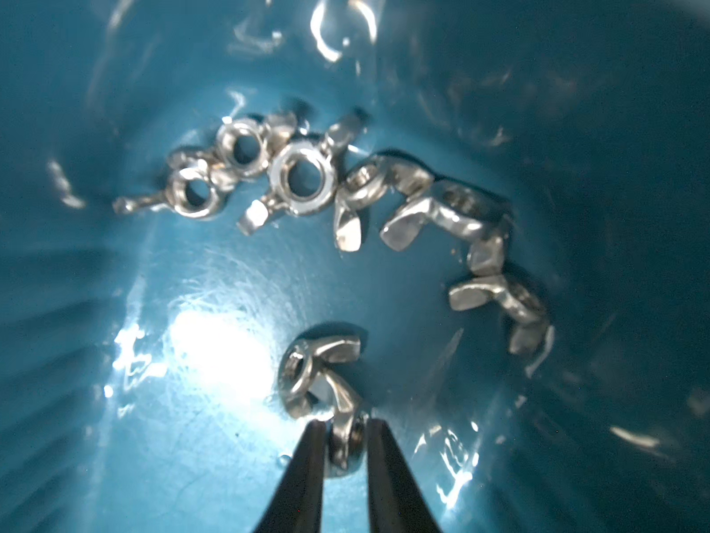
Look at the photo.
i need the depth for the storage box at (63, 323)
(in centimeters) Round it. 9
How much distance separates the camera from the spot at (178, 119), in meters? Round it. 0.08
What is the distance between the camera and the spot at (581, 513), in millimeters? 79
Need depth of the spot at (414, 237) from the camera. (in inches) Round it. 4
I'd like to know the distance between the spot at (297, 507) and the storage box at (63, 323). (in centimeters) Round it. 9
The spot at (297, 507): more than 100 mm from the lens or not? nope
